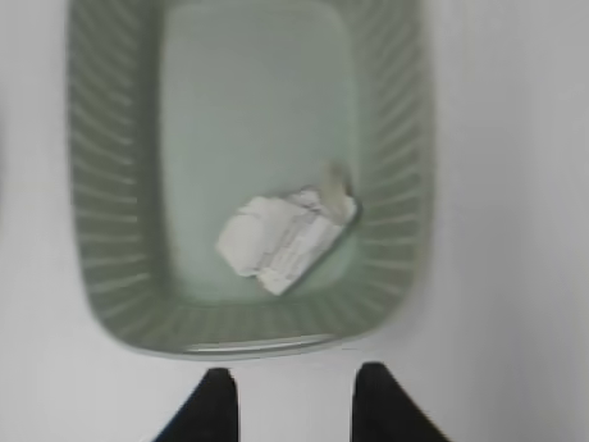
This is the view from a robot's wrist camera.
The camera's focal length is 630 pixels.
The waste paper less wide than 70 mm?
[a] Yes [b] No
a

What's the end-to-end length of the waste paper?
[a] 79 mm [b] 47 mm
a

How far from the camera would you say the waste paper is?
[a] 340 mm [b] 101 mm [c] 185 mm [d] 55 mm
a

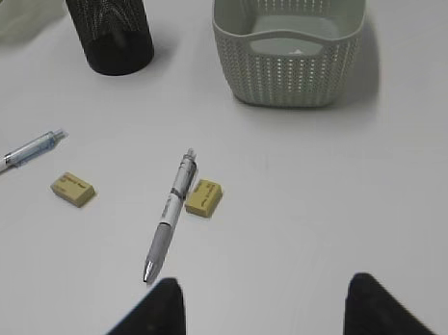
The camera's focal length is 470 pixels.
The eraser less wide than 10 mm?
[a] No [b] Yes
a

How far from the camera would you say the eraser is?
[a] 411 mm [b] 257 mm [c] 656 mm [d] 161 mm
a

